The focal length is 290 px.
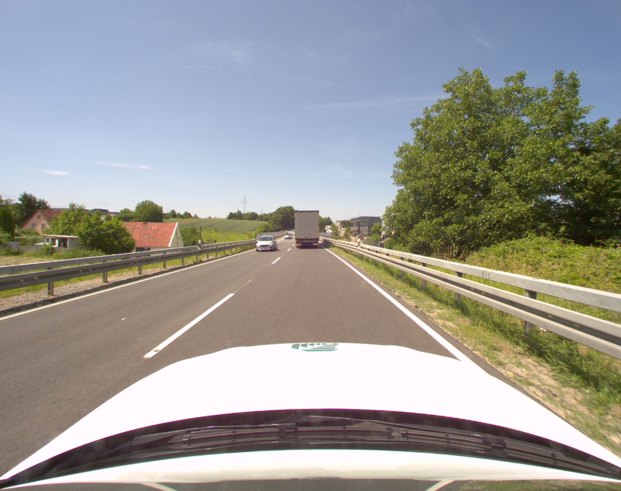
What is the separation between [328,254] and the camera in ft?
72.5

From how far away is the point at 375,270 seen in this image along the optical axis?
12119 mm

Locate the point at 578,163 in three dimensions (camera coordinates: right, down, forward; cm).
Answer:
(1317, -399, 1397)

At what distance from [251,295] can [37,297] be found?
223 inches

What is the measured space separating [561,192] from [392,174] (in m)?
11.6

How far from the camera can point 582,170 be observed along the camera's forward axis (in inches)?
613

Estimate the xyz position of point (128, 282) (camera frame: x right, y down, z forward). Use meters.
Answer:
(-6.28, 1.25, 10.00)

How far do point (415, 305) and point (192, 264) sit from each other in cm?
1298

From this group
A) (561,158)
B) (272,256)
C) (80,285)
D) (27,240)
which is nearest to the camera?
(80,285)

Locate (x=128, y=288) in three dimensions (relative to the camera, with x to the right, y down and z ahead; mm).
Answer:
(-5516, 1272, 8803)

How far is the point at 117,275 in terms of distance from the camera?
12272 millimetres

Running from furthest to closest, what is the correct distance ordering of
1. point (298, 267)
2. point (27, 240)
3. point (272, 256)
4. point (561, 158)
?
point (27, 240), point (272, 256), point (561, 158), point (298, 267)

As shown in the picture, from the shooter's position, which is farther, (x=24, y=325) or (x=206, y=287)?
(x=206, y=287)

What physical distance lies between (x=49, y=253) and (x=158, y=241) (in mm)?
38823

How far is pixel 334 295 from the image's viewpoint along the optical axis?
23.4ft

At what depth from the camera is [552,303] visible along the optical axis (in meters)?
3.37

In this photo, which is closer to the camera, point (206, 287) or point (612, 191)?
point (206, 287)

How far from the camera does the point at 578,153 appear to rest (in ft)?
45.5

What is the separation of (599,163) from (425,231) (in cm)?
839

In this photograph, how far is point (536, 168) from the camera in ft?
46.0

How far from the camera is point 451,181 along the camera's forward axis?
627 inches

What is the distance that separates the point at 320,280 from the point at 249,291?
252 centimetres

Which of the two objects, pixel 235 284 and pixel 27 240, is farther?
pixel 27 240
